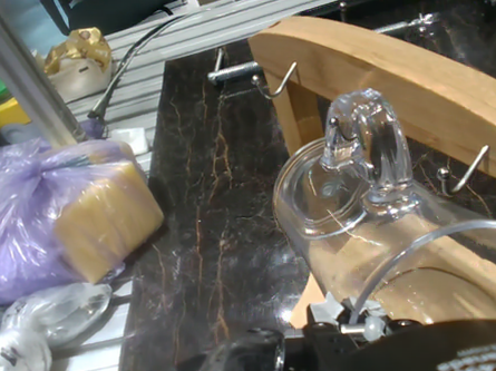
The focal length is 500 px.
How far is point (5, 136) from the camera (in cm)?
65.9
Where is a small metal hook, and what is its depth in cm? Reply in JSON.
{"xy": [472, 168], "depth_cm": 20.3}
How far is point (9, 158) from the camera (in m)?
0.439
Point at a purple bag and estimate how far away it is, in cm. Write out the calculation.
Location: (11, 194)
Edge pixels: (34, 139), (57, 286)
Size in the image = sqrt((57 - 34)^2 + (286 - 139)^2) = 149 px
Real size: about 13.4 cm
Distance = focal length * real size / size in the image = 500 * 13.4 / 149 = 45.0 cm
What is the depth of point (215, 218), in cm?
49.1
